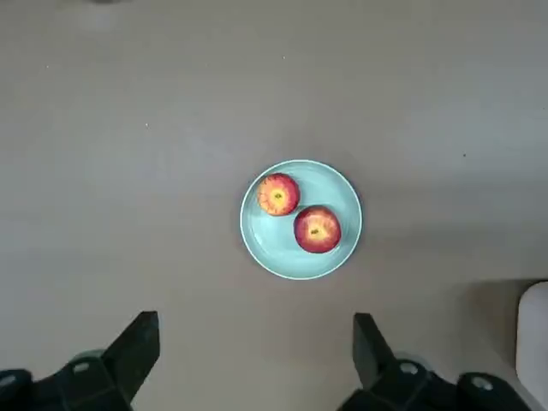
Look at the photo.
how wide is the apple, more than 4 cm? Return a boolean.
true
Roughly how far is the apple at [277, 194] from the plate at [330, 187] in the actual scene in centimetres? Digits only.
9.8
